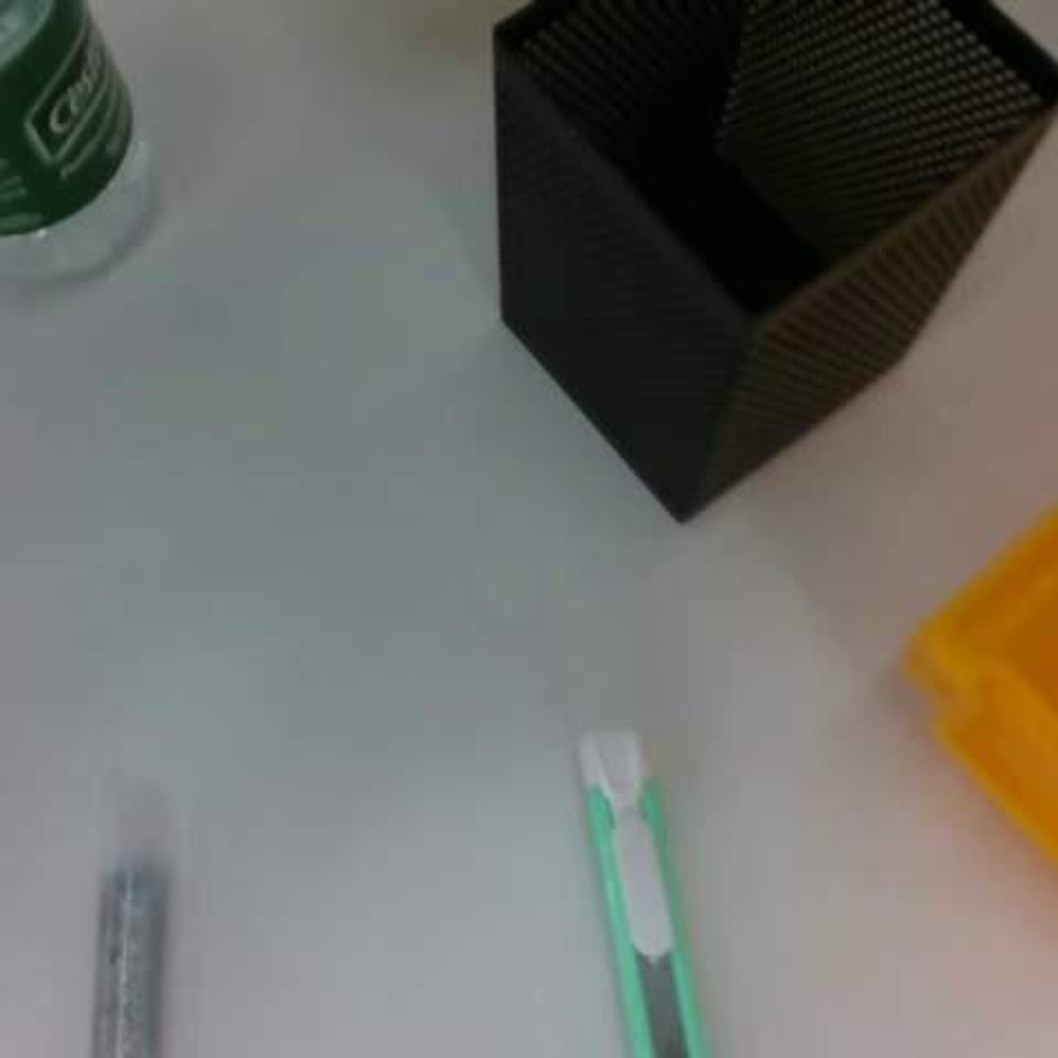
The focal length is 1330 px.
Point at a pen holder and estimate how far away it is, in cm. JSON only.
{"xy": [763, 243], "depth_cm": 32.8}
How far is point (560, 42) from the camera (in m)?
0.251
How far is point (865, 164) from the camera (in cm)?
28.8
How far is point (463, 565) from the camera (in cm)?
31.6
